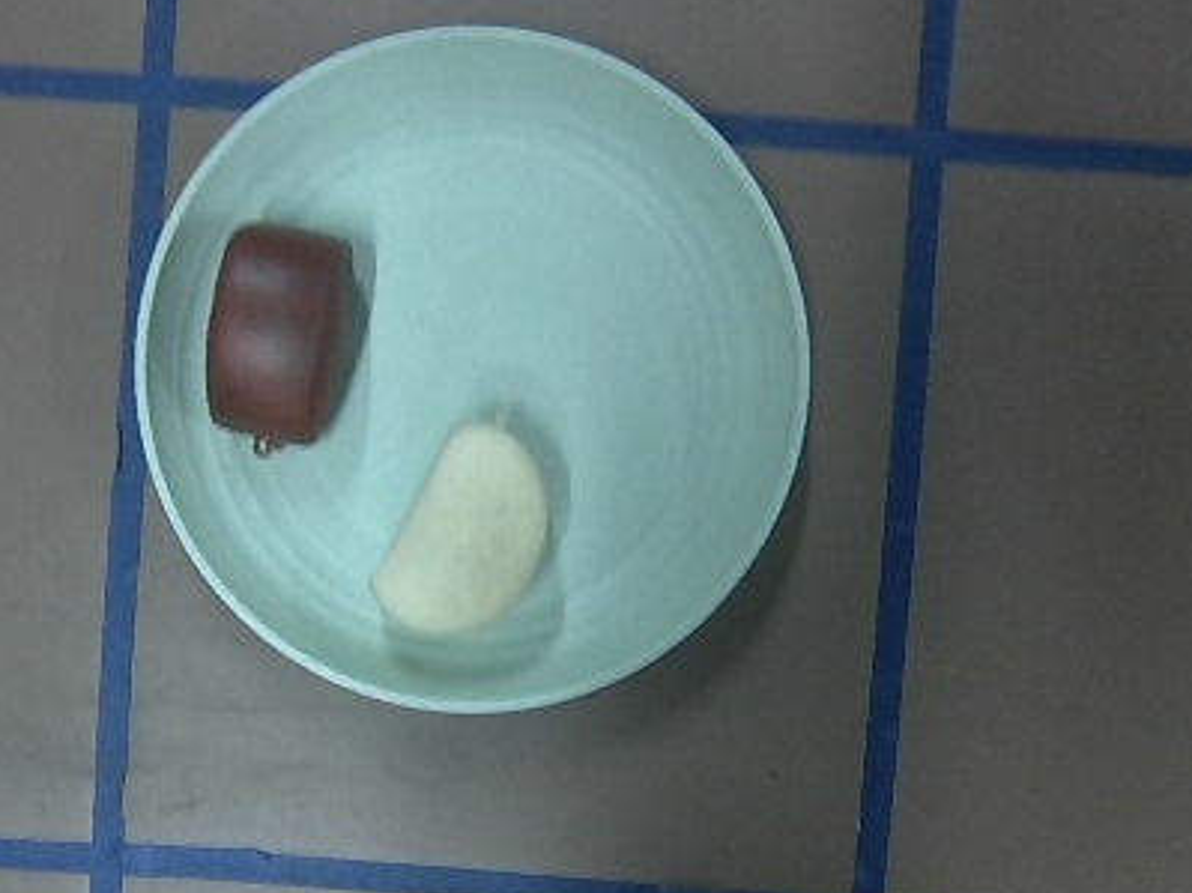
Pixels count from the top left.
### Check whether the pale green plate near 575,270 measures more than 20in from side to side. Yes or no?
no

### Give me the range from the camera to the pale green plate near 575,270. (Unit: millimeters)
Close to 429mm.

